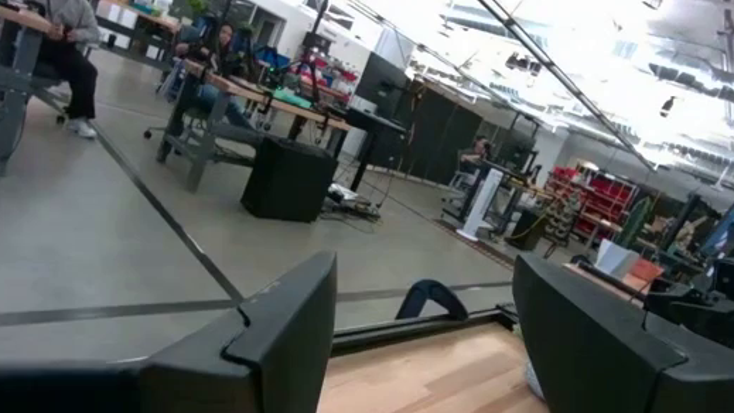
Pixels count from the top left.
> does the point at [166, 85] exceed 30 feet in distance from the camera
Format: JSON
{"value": false}
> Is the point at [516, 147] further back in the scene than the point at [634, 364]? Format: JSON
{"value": true}
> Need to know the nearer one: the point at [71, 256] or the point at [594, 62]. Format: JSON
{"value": "point at [71, 256]"}
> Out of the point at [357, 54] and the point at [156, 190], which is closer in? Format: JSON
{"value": "point at [156, 190]"}
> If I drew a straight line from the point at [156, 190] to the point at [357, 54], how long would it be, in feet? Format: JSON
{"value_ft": 8.2}
